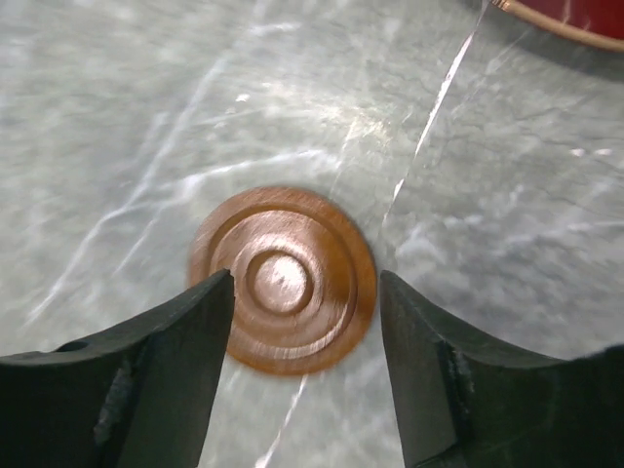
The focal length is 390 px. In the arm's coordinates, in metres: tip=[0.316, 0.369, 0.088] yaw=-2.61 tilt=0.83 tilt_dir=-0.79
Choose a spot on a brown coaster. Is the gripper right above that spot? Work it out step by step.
Brown coaster: at (297, 258)
Spot straight below the gripper: (339, 259)
Offset right in the image ≈ -0.024 m
Offset up in the image ≈ -0.001 m
Image right, in the arm's axes = (cos(yaw), sin(yaw)) = (cos(-2.61), sin(-2.61)) = (-0.862, -0.507)
Image up, in the arm's axes = (-sin(yaw), cos(yaw)) = (0.507, -0.862)
Move = offset right × image right + offset up × image up = -0.024 × (-0.862, -0.507) + (-0.001) × (0.507, -0.862) = (0.020, 0.013) m
Goal = tip + move = (0.316, 0.369) + (0.020, 0.013) = (0.336, 0.382) m
Distance to move = √(0.020² + 0.013²) = 0.024 m
Lined up (within 0.02 m)? 0.024 ≥ 0.02, so no
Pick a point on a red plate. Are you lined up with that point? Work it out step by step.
Red plate: at (588, 21)
Spot straight below the gripper: (339, 259)
Offset right in the image ≈ 0.110 m
Offset up in the image ≈ 0.106 m
Image right, in the arm's axes = (cos(yaw), sin(yaw)) = (cos(-2.61), sin(-2.61)) = (-0.862, -0.507)
Image up, in the arm's axes = (-sin(yaw), cos(yaw)) = (0.507, -0.862)
Move = offset right × image right + offset up × image up = 0.110 × (-0.862, -0.507) + 0.106 × (0.507, -0.862) = (-0.041, -0.147) m
Goal = tip + move = (0.316, 0.369) + (-0.041, -0.147) = (0.275, 0.222) m
Distance to move = √((-0.041)² + (-0.147)²) = 0.153 m
Lined up (within 0.02 m)? 0.153 ≥ 0.02, so no
